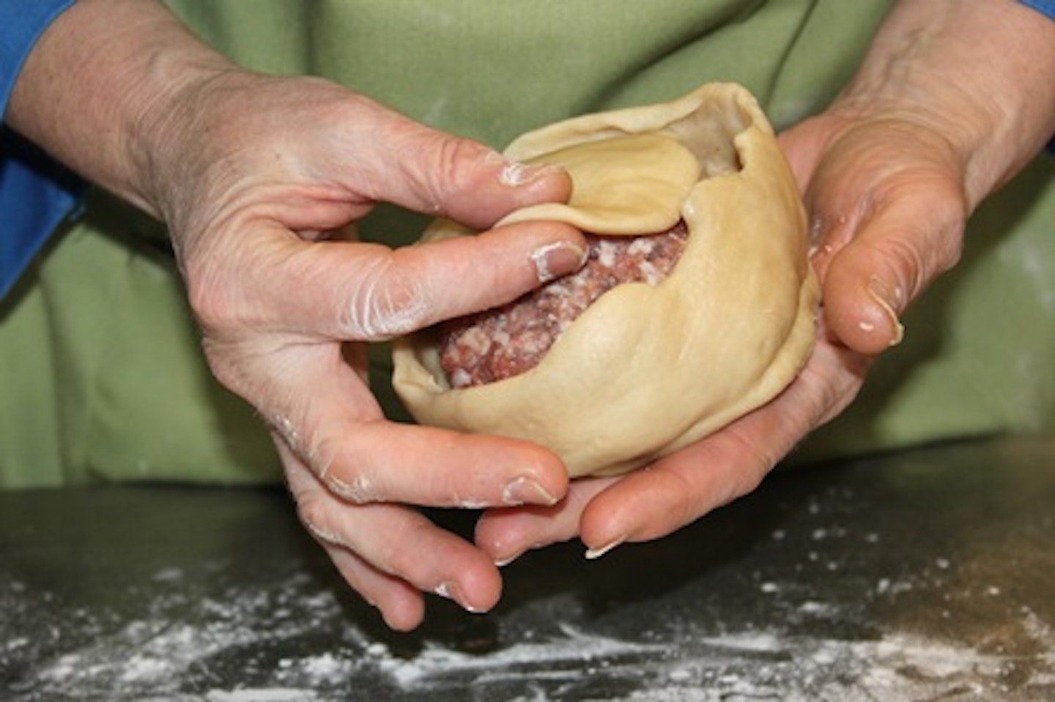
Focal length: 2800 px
width across the pastry dough at pixel (669, 323)	9.2 centimetres
the ground meat at pixel (549, 309) camera range	65.9 centimetres
